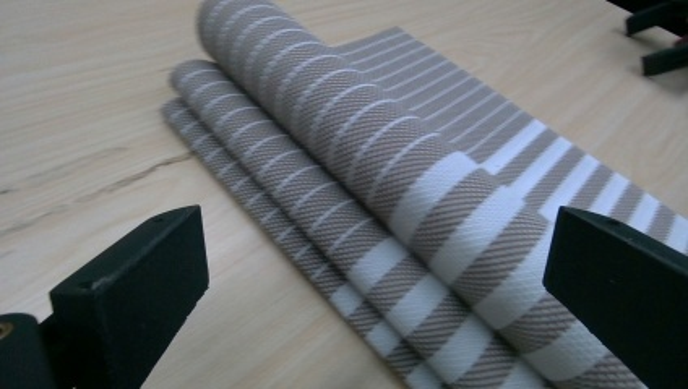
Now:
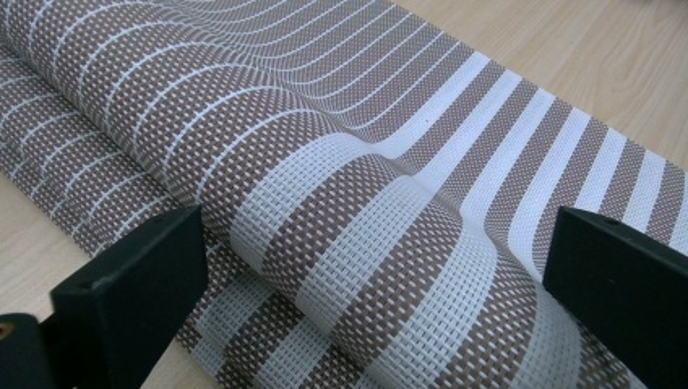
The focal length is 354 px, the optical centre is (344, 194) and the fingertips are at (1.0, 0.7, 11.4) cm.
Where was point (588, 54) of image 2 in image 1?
[628, 133]
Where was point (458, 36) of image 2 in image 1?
[520, 105]
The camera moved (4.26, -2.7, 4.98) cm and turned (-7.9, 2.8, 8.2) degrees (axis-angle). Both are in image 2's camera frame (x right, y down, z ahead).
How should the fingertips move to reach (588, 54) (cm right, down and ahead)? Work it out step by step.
In image 1: (628, 133)
Lens distortion: small
With the camera's turn undone = (628, 133) rotated by (7.9, -2.8, -8.2) degrees = (597, 45)
Disparity in x = 597 - 588 = 9 px, too small to triangulate
Depth by eye ≈ 25.4 cm
Right of the camera ≈ 17.7 cm
Down from the camera ≈ -10.2 cm
From the fingertips = (right, down, depth) - fingertips = (17.7, -10.2, 25.4) - (1.0, 0.7, 11.4) = (16.7, -10.9, 14.0) cm
If I closed now, would that point be between the fingertips? no
